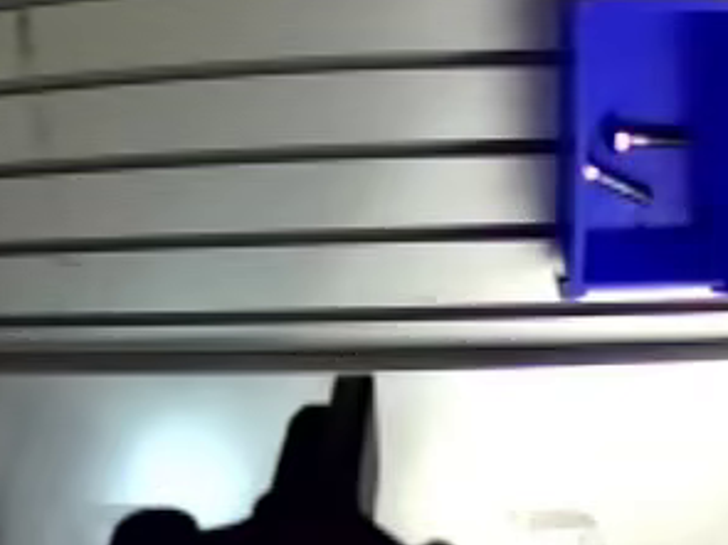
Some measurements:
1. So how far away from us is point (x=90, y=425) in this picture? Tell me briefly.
592 millimetres, roughly.
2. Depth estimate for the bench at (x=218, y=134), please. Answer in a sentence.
I'd estimate 521 millimetres.
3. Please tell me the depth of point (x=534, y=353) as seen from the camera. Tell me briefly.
Maybe 557 millimetres.
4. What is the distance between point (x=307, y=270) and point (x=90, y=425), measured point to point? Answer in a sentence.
I get 181 millimetres.
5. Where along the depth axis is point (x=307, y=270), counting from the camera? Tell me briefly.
Somewhere near 550 millimetres.
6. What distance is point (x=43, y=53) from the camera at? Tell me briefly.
Somewhere near 508 millimetres.
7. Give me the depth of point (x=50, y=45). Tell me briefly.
506 millimetres, roughly.
